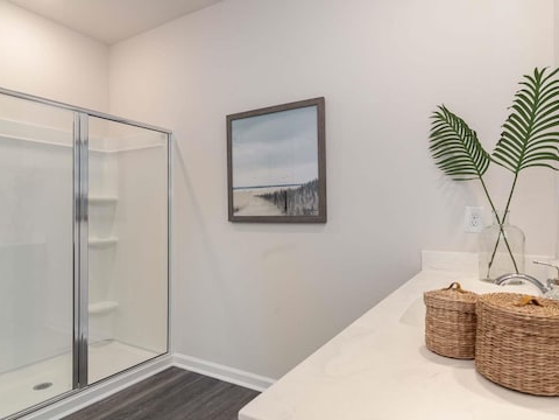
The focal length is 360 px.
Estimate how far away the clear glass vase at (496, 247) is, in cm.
150.7
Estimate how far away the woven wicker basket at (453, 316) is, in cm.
73.8
